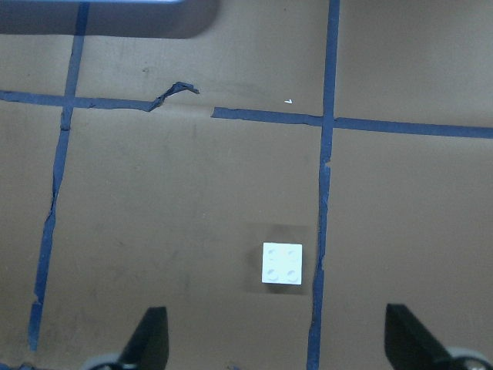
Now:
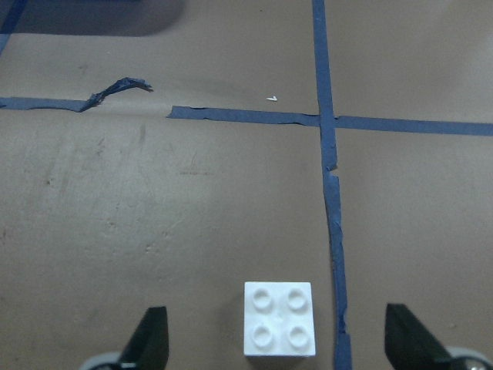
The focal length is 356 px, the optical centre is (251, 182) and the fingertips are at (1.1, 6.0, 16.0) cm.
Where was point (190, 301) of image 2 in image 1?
[230, 248]
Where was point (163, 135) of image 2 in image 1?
[209, 131]
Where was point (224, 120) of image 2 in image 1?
[252, 120]
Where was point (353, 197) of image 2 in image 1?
[339, 183]
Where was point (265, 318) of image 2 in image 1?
[274, 264]
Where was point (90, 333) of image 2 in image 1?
[175, 263]
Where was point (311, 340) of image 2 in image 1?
[299, 277]
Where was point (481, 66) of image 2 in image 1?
[460, 72]
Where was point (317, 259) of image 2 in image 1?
[309, 225]
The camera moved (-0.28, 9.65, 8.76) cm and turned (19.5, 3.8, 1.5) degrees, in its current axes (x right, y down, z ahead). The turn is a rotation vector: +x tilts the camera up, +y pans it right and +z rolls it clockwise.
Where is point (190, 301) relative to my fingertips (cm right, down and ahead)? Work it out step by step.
In image 1: (230, 248)
Lens distortion: small
Without the rotation = (230, 248) rotated by (-19.5, -3.8, -1.5) degrees = (205, 390)
Shift in y = 390 - 301 = 89 px
Pixels from centre = 390 - 182 = 208 px
Depth = (focal length * move down - pixels from centre * move ahead) / shift = (356 * 9.65 - 208 * 8.76) / 89 = (3435.4 - 1822.08) / 89 = 1613.32 / 89 = 18.1 cm
Right of the camera = (x - centre x) * depth / focal length = (190 - 251) * 18.1 / 356 = -3.1 cm
Down from the camera = (y - centre y) * depth / focal length = (301 - 182) * 18.1 / 356 = 6.1 cm
From the fingertips = (right, down, depth) - fingertips = (-3.1, 6.1, 18.1) - (1.1, 6.0, 16.0) = (-4.2, 0.1, 2.1) cm
Is that point where the fingertips would close? no
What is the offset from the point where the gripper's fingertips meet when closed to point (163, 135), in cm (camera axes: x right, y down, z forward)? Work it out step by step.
In image 1: (209, 131)
Lens distortion: small
Without the rotation = (209, 131) rotated by (-19.5, -3.8, -1.5) degrees = (184, 255)
Shift in y = 255 - 135 = 120 px
Pixels from centre = 255 - 182 = 73 px
Depth = (focal length * move down - pixels from centre * move ahead) / shift = (356 * 9.65 - 73 * 8.76) / 120 = (3435.4 - 639.48) / 120 = 2795.92 / 120 = 23.3 cm
Right of the camera = (x - centre x) * depth / focal length = (163 - 251) * 23.3 / 356 = -5.8 cm
Down from the camera = (y - centre y) * depth / focal length = (135 - 182) * 23.3 / 356 = -3.1 cm
From the fingertips = (right, down, depth) - fingertips = (-5.8, -3.1, 23.3) - (1.1, 6.0, 16.0) = (-6.9, -9.1, 7.3) cm
Is that point where the fingertips would close? no
